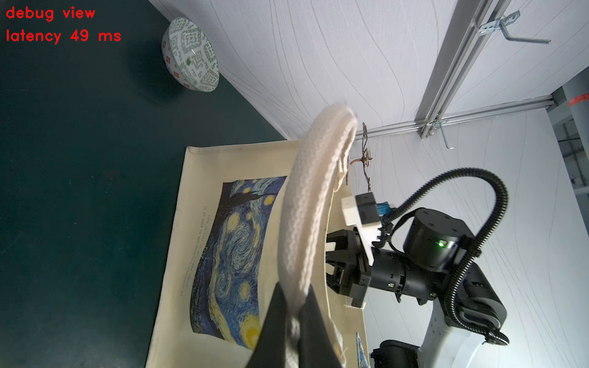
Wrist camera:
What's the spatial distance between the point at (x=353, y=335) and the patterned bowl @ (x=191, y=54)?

Around 54.3 centimetres.

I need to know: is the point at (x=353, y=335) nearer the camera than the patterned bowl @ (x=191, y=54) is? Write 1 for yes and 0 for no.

1

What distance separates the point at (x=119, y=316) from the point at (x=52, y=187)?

Around 17.2 centimetres.

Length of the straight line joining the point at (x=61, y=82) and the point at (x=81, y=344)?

Around 28.7 centimetres.

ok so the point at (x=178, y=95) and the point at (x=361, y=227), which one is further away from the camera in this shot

The point at (x=178, y=95).

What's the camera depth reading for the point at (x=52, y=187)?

Around 22.7 centimetres.

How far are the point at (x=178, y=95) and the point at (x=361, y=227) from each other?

Around 39.7 centimetres.

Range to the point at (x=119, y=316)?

Around 27.2 centimetres.

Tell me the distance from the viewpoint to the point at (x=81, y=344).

Around 23.6 centimetres.

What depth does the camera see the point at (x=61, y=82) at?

Around 24.3 centimetres.

